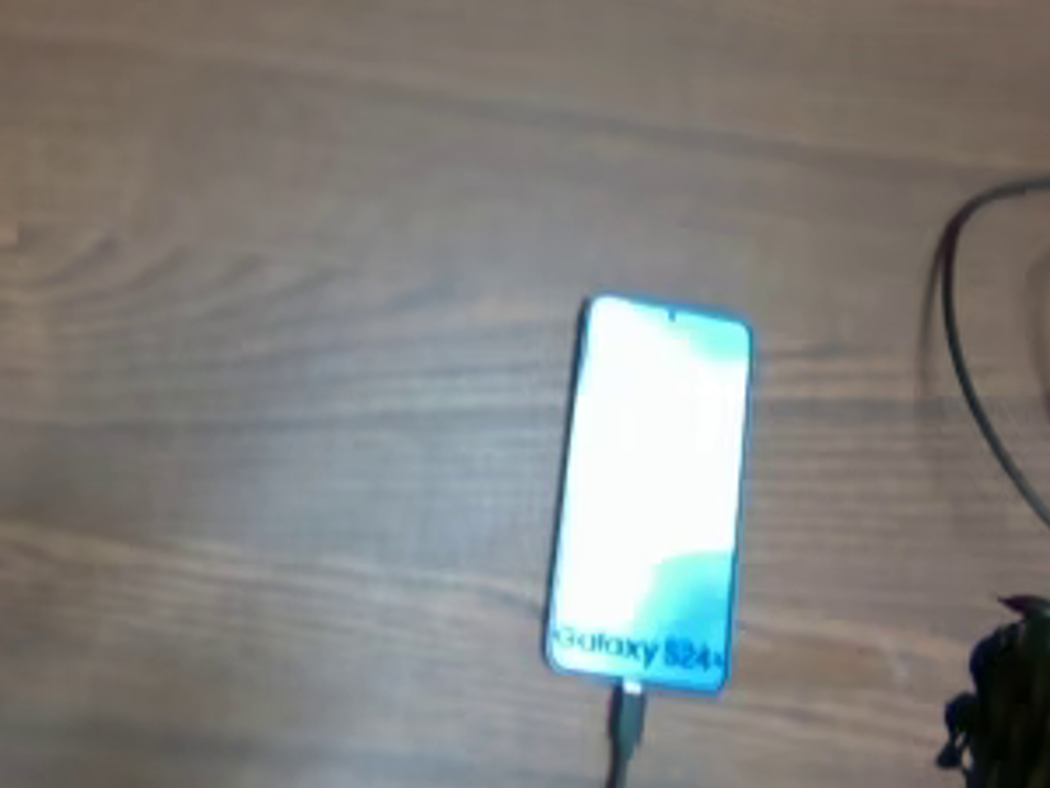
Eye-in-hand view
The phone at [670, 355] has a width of 7.5 cm.
